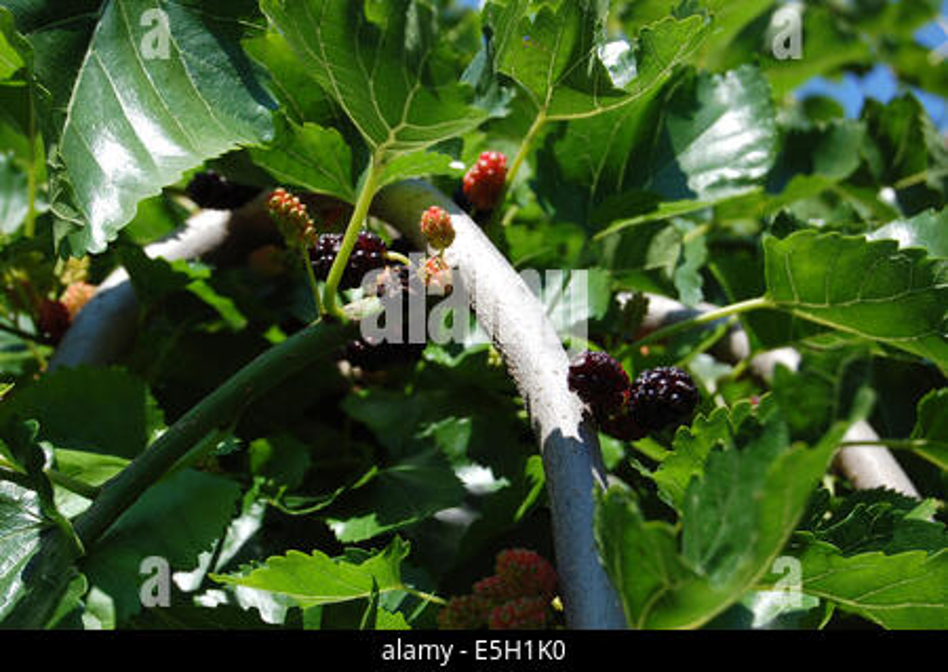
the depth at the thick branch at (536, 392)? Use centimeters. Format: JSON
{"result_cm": 35.0}

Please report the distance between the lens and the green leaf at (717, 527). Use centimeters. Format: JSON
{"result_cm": 29.6}

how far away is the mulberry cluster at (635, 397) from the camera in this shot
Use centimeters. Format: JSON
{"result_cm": 37.0}

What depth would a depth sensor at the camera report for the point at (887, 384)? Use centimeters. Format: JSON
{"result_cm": 49.1}

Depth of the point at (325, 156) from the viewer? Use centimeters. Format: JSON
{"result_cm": 41.5}

